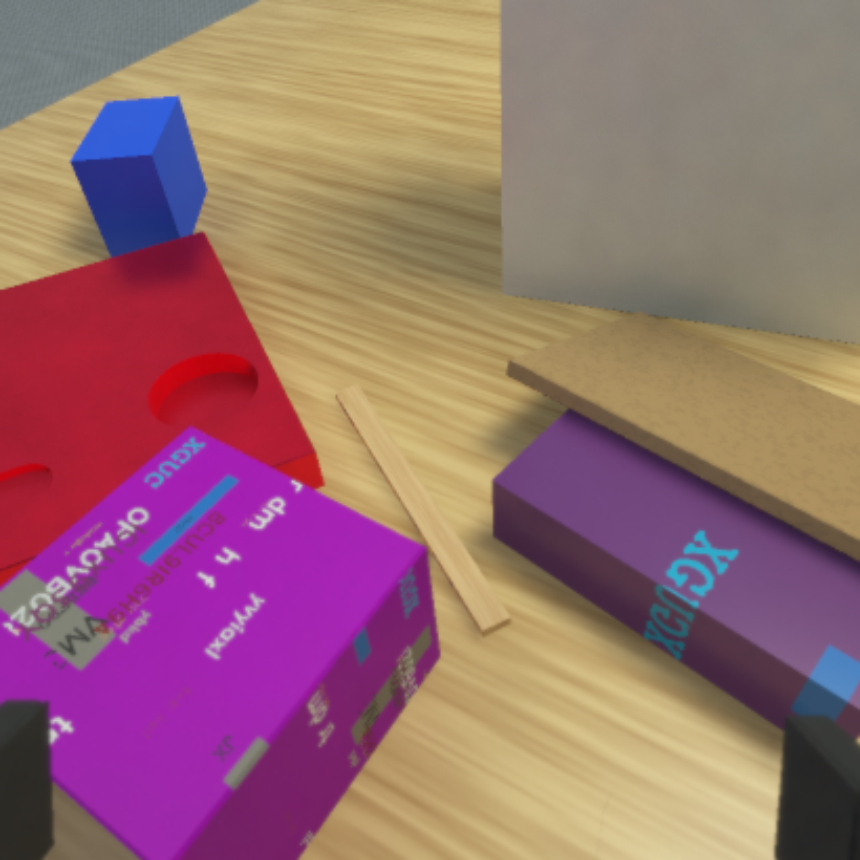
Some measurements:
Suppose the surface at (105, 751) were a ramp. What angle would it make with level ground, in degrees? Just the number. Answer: 0
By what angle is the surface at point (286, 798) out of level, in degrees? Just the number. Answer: 90
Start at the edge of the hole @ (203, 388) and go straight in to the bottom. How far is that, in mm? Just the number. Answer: 9
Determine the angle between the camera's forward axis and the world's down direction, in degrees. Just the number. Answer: 44
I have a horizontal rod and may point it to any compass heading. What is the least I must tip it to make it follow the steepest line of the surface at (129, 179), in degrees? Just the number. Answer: 90
